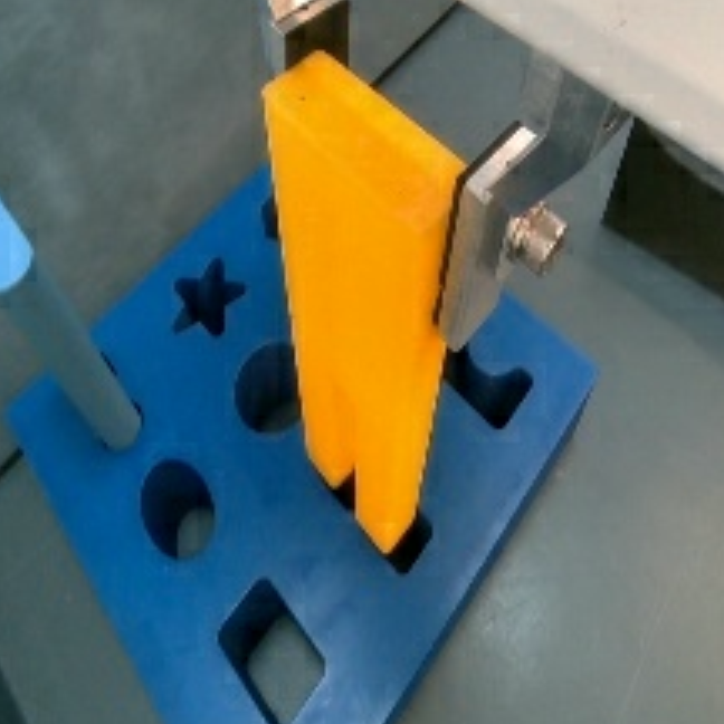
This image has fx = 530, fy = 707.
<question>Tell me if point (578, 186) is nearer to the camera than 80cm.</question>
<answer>yep</answer>
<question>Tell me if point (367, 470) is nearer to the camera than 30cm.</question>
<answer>yep</answer>
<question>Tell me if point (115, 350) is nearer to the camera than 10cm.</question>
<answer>nope</answer>
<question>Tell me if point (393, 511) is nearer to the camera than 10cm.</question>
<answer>nope</answer>
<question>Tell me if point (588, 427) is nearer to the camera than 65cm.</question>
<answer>yep</answer>
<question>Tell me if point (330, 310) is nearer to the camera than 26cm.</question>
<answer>yep</answer>
